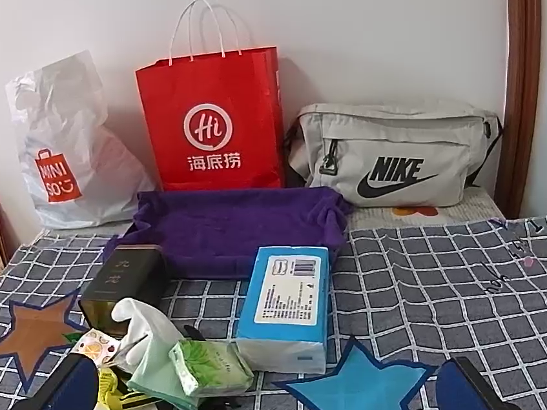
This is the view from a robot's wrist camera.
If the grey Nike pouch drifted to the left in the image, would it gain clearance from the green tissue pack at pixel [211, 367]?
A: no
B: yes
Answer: A
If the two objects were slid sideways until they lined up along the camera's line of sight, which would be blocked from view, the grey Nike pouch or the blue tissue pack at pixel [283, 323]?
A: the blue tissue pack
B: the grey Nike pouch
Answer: B
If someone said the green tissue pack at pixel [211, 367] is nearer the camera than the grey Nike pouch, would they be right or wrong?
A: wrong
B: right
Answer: B
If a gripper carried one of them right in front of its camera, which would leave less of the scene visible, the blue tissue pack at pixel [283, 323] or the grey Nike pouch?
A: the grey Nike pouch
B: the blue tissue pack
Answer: A
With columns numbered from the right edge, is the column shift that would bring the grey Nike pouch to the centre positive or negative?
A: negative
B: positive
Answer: B
